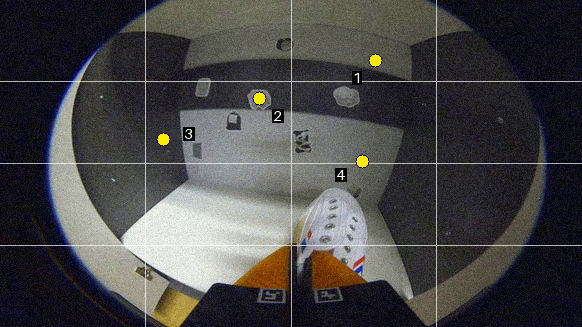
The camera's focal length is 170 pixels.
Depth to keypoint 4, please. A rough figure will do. about 315 millimeters
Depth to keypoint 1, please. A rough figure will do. about 221 millimeters
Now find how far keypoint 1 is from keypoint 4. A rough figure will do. about 231 millimeters
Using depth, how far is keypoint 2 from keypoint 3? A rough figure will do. about 231 millimeters
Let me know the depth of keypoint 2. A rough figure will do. about 285 millimeters
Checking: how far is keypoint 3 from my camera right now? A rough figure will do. about 281 millimeters
